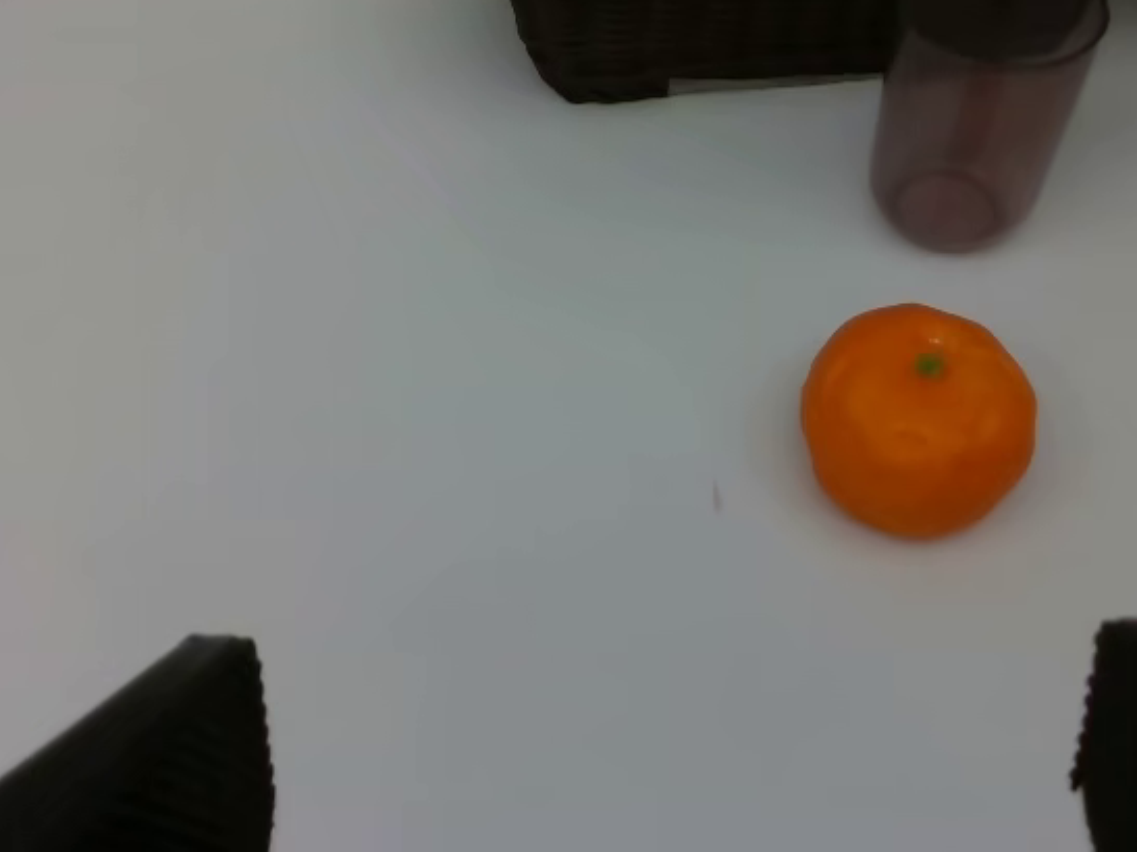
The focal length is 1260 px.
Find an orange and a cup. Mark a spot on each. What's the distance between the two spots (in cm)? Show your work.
Orange: pixel (919, 418), depth ≈ 39.2 cm
Cup: pixel (982, 92), depth ≈ 42.9 cm
Gap across the image ≈ 11.2 cm
Depth gap = 42.9 - 39.2 = 3.7 cm
Distance = sqrt(gap across the image^2 + depth gap^2) = sqrt(11.2^2 + 3.7^2) = 11.8 cm
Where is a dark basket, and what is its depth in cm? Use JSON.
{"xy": [795, 1], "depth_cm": 51.4}
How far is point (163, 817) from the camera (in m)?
0.10
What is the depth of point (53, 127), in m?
0.55
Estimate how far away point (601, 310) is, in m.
0.48
